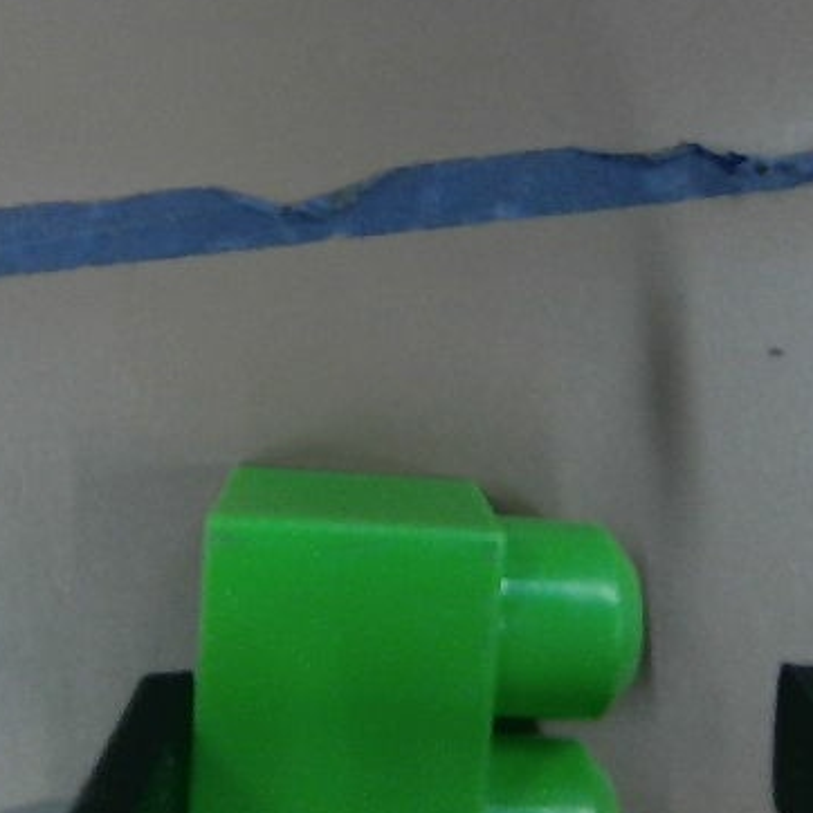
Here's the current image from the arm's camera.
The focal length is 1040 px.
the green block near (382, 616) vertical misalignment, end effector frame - up: 0.026 m
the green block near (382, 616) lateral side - left
